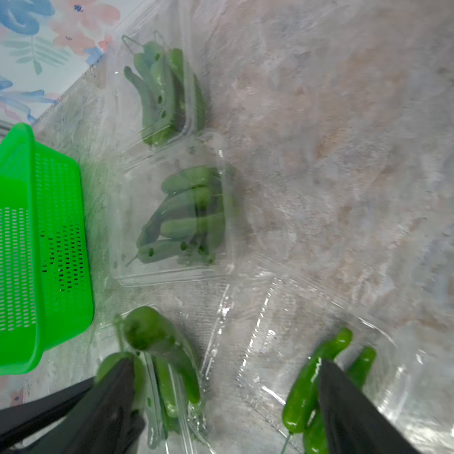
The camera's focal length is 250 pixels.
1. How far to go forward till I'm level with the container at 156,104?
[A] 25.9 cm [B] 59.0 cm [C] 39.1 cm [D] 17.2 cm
[A] 25.9 cm
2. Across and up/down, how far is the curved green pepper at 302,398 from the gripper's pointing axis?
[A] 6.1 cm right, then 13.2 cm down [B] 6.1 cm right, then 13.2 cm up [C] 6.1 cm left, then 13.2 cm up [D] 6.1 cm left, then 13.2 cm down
[A] 6.1 cm right, then 13.2 cm down
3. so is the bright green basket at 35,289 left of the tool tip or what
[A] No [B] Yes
[B] Yes
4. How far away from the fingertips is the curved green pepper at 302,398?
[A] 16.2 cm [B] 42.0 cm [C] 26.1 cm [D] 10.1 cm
[A] 16.2 cm
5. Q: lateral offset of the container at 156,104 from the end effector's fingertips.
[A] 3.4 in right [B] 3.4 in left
[B] 3.4 in left
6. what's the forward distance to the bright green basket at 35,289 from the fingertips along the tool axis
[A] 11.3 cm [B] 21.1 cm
[B] 21.1 cm
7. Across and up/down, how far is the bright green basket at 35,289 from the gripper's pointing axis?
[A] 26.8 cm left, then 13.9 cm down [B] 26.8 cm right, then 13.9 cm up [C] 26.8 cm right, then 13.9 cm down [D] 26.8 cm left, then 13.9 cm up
[A] 26.8 cm left, then 13.9 cm down
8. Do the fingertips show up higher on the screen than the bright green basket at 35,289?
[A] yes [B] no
[B] no
